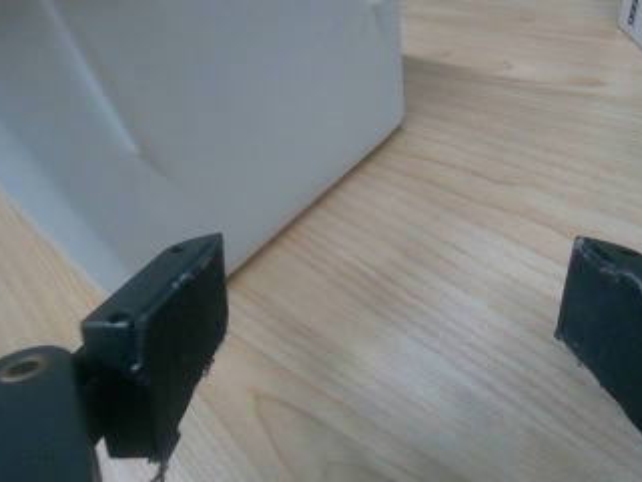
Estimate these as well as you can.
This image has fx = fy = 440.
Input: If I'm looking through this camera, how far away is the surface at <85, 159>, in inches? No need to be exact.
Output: 5 inches.
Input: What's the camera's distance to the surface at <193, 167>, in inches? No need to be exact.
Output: 5 inches.
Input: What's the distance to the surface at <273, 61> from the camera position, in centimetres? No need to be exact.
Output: 14 centimetres.
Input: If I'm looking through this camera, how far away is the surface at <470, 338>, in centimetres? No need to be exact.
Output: 14 centimetres.
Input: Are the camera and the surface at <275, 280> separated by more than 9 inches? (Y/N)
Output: N.
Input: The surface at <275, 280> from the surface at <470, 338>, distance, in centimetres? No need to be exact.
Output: 8 centimetres.
